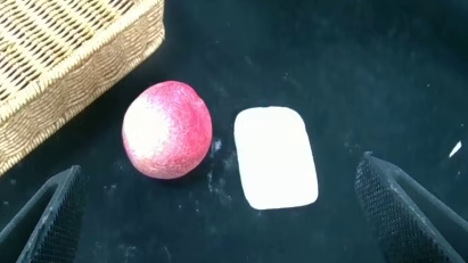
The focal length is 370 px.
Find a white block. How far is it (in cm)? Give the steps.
Position in the image: (278, 171)
Endpoints: (268, 107), (283, 207)
Apparent size = √((283 - 268)² + (207 - 107)²) = 101 px
Real size ≈ 9.0 cm
Depth = focal length · real size / apparent size = 370 · 9.0 / 101 = 33.0 cm
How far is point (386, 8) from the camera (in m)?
0.383
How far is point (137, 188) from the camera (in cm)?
30.2
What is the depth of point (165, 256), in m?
0.290
